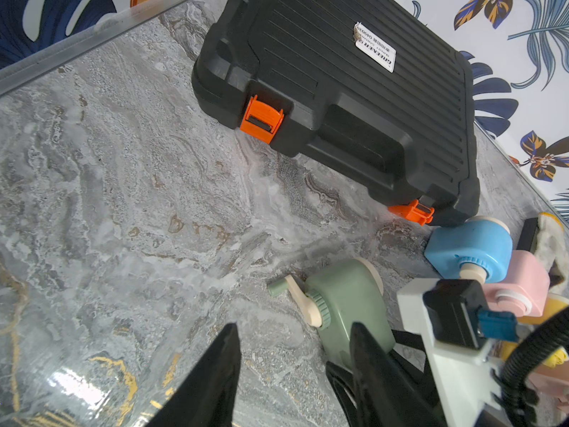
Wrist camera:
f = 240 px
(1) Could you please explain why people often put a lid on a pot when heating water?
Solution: A lid traps heat and steam, so the water boils sooner.
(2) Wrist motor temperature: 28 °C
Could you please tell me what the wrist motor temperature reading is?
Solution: The wrist motor temperature is 28 °C.
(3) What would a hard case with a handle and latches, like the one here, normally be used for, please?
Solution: Storing and carrying tools
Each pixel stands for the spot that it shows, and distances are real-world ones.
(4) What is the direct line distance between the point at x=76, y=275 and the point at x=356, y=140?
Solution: 29.8 centimeters
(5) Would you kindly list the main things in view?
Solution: A hard plastic case, a green object with a crank handle, blue and pink objects, gripper fingers, a cable, a marbled surface and patterned fabric
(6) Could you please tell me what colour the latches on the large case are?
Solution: Orange
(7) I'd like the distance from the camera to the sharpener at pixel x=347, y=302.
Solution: 21.8 centimeters
